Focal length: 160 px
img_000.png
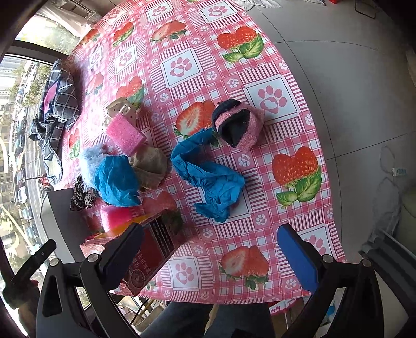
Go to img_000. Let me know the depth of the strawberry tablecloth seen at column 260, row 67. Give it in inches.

8.1

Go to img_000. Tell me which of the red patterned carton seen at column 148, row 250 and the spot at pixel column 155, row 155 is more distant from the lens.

spot at pixel column 155, row 155

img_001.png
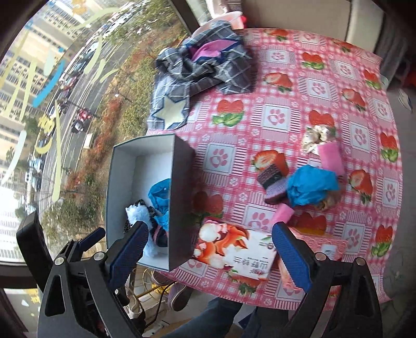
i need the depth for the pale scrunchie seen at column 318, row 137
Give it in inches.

10.8

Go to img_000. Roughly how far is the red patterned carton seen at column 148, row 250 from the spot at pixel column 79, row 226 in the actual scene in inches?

12.1

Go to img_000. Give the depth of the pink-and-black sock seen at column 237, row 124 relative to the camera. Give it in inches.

7.4

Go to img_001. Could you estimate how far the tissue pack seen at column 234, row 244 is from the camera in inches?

10.5

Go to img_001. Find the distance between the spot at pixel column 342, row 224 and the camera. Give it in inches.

9.9

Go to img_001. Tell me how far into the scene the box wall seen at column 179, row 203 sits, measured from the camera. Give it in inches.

12.6

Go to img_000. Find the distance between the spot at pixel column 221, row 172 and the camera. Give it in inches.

8.6

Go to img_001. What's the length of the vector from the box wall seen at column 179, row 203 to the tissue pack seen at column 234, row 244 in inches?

5.3

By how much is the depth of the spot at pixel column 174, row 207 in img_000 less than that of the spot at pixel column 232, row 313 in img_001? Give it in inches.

6.9

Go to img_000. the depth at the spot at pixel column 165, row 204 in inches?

10.8

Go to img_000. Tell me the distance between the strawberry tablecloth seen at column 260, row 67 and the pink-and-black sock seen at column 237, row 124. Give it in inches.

4.8

